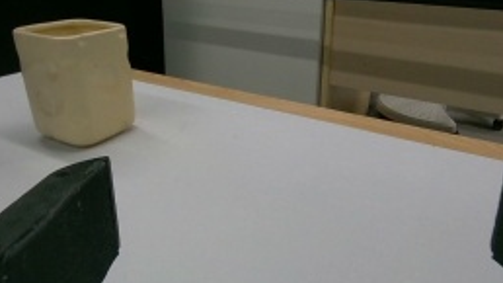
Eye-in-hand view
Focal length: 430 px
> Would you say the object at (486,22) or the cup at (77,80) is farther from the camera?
the object at (486,22)
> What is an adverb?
An adverb is a word that modifies a verb, an adjective or another adverb.
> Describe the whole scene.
A white table with a wooden edge fills most of the view, and a pale yellow, squarish cup stands on it at the left. Dark gripper fingers show at the lower left and right edges. Behind the table are grey and tan panels and a dark area.
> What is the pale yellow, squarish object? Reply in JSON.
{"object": "cup"}
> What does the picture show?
A cream-coloured cup stands on a white tabletop, with dark gripper fingers at the edges of the view.
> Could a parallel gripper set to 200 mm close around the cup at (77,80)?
yep
